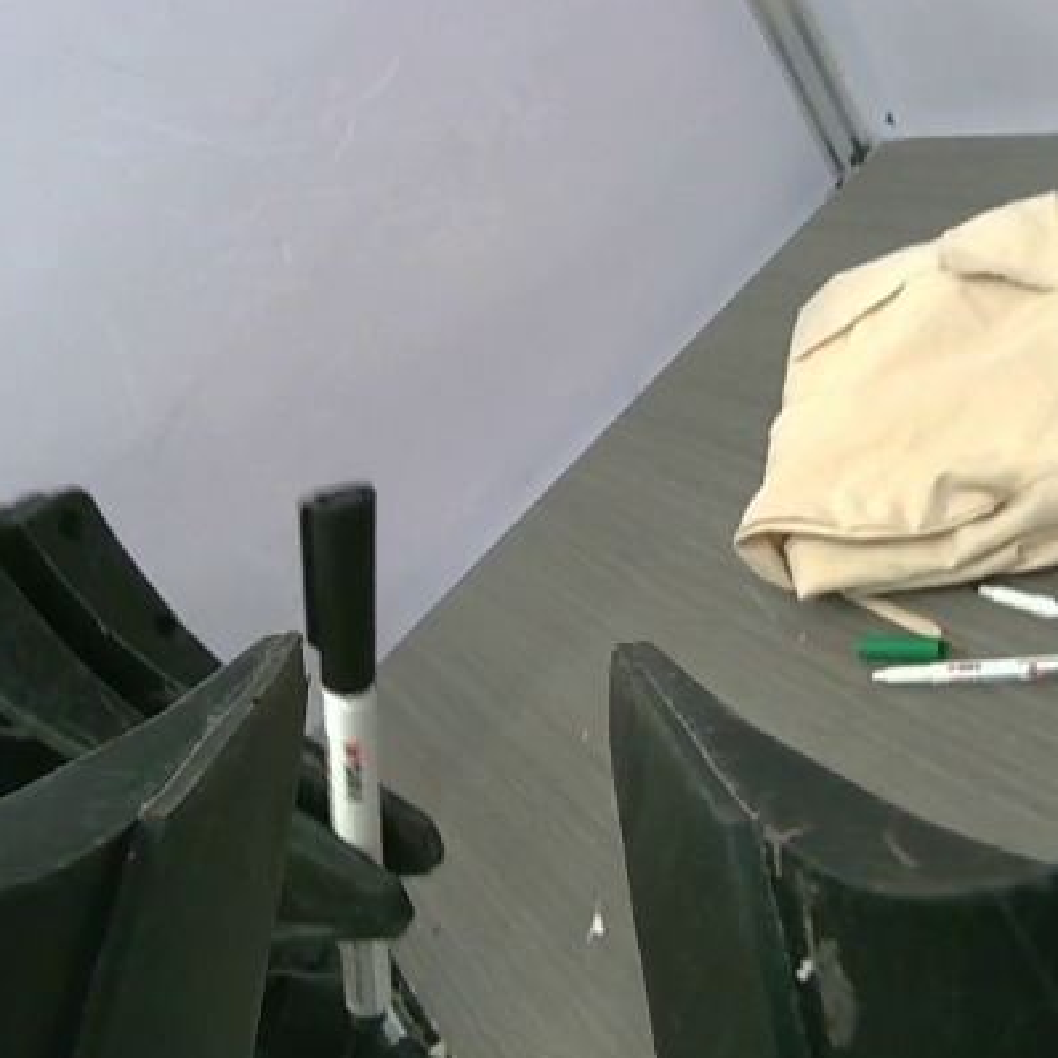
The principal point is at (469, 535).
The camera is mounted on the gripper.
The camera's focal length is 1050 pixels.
- Tell me the coordinates of the green stub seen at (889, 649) in the camera's frame of reference, where the axes are x right, y down, z forward, in m.
= (0.210, 0.057, 0.520)
